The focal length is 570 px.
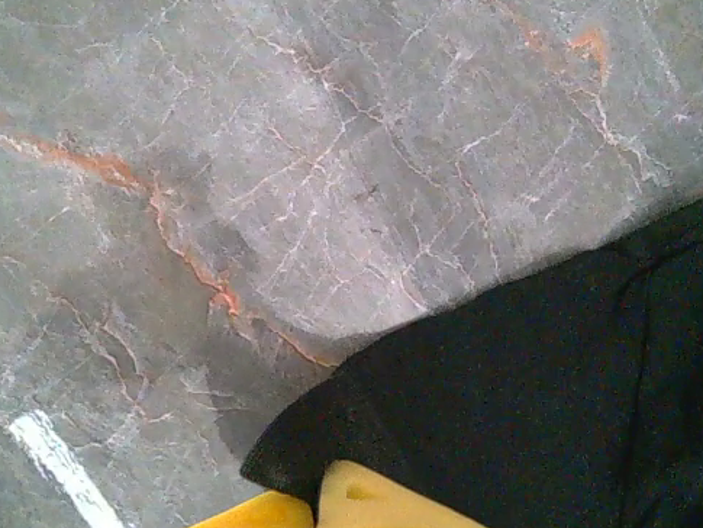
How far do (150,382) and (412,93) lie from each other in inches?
4.76

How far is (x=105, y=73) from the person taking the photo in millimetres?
154

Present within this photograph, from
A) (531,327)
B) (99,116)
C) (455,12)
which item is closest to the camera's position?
(99,116)

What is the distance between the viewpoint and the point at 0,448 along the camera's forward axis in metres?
0.157

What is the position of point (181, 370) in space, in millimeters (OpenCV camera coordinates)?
(-52, 33, 171)

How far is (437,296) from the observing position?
7.69 inches

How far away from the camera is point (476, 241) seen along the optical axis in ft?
0.647

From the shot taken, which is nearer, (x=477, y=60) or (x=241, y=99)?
(x=241, y=99)

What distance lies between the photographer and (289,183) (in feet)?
0.572

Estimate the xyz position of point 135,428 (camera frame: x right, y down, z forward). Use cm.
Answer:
(-6.6, 5.1, 16.8)

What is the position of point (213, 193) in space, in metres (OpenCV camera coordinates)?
(-0.041, -0.021, 0.167)

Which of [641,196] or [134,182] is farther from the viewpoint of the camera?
[641,196]

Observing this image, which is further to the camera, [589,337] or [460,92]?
[589,337]

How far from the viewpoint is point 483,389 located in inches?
7.92

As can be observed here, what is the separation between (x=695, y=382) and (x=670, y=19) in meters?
0.131

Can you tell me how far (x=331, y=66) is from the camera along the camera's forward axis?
0.570 feet

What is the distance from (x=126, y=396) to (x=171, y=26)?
0.355 ft

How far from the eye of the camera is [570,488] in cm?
21.5

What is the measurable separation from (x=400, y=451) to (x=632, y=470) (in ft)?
0.323

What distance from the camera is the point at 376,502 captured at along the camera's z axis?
7.8 centimetres

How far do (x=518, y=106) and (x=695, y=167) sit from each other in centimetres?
7.9

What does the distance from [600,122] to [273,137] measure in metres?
0.116

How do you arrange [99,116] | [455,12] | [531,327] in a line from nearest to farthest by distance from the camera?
1. [99,116]
2. [455,12]
3. [531,327]
